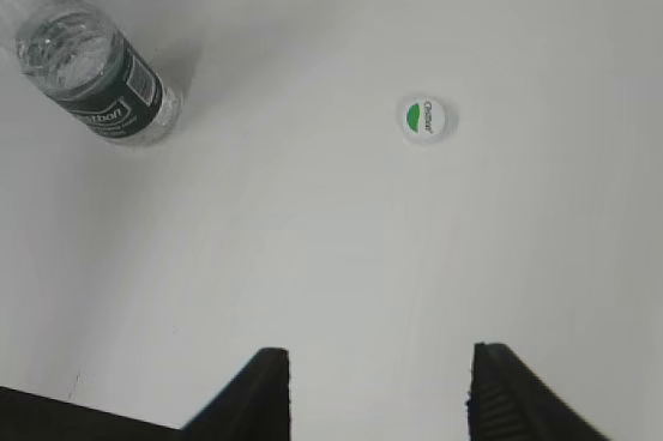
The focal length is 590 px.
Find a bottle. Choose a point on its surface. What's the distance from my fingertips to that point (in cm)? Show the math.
Where the fingertips would meet: at (381, 388), depth ~ 12.1 cm
Bottle: at (96, 73), depth ~ 33.6 cm
Ahead = object depth - fingertip depth = 33.6 - 12.1 = 21.5 cm
Right of the fingertips ~ -16.3 cm
Down from the fingertips ~ -13.4 cm
Total distance = sqrt(ahead**2 + right**2 + down**2) = sqrt(21.5**2 + (-16.3)**2 + (-13.4)**2) = 30.1 cm
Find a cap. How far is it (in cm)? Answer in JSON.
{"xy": [421, 118], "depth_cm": 41.1}
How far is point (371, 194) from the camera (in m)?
0.41
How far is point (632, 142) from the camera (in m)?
0.40
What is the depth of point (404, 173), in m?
0.41
